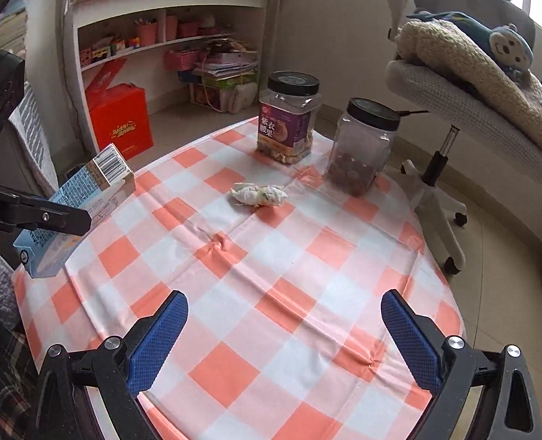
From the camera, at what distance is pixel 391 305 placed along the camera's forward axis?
0.095m

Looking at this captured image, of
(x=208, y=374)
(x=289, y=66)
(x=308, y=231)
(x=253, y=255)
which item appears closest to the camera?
(x=208, y=374)

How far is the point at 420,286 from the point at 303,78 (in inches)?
15.83

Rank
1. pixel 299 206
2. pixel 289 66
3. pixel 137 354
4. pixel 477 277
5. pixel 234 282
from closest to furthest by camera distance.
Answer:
1. pixel 137 354
2. pixel 234 282
3. pixel 299 206
4. pixel 477 277
5. pixel 289 66

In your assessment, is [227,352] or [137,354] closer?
[137,354]

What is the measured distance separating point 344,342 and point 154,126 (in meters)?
1.312

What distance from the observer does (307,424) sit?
17.7 cm

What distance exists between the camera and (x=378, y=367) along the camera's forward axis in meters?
0.219

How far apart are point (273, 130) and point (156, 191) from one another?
24.2 centimetres

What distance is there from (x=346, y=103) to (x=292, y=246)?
1.120m

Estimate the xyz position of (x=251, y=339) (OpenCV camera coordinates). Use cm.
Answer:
(-2.3, 13.2, 24.3)

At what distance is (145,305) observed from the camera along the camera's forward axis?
0.253 m

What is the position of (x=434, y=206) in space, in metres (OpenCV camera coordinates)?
(0.523, -0.047, 0.637)

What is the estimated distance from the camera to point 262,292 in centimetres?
28.4

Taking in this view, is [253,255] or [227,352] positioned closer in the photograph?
[227,352]

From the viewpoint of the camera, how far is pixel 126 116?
2.550 feet

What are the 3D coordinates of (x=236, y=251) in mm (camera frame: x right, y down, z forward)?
(-47, 42, 322)

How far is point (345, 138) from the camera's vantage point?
0.368 meters

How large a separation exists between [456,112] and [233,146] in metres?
0.456

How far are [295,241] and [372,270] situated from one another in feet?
0.393

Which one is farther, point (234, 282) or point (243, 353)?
point (234, 282)

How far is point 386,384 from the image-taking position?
0.205 meters

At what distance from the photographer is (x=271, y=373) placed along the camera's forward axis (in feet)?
0.712
